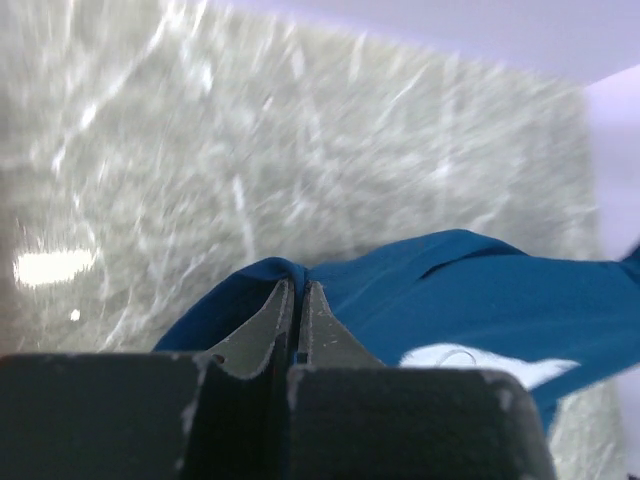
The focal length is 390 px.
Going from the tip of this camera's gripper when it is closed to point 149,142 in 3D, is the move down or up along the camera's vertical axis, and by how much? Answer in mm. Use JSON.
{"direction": "up", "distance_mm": 103}

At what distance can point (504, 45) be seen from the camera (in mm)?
526

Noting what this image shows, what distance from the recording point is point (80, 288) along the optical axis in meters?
0.299

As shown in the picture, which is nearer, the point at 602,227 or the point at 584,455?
the point at 584,455

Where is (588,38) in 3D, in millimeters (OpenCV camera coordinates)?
(370, -280, 531)

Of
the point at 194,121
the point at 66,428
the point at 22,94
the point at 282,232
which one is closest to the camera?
the point at 66,428

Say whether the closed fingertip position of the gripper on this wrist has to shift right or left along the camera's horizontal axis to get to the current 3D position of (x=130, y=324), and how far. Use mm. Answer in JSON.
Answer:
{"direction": "left", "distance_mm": 146}

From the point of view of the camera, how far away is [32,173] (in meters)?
0.289

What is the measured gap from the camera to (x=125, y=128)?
0.322 meters

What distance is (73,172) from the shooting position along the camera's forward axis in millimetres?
302

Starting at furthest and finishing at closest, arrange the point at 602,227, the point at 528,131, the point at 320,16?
the point at 602,227 → the point at 528,131 → the point at 320,16

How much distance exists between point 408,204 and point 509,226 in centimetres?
19.1

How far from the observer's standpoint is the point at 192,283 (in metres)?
0.340

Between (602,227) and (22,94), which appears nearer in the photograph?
(22,94)

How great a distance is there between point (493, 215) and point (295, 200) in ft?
0.999

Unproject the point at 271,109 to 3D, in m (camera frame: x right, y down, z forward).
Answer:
(-0.047, -0.132, 0.388)

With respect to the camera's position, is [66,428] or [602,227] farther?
[602,227]

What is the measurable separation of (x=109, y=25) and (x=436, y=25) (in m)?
0.352

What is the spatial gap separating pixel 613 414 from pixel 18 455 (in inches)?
34.22

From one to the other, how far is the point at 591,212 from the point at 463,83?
13.84 inches

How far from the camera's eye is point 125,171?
320 mm

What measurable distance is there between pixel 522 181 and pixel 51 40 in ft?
1.923

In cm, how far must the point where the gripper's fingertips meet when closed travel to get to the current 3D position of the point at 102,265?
22.9

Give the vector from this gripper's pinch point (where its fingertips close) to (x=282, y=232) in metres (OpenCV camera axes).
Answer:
(-0.030, -0.028, 0.235)

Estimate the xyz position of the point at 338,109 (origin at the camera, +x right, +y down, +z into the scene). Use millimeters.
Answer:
(22, -145, 427)

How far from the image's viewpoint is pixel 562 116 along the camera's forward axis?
2.122ft

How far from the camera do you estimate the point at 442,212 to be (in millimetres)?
493
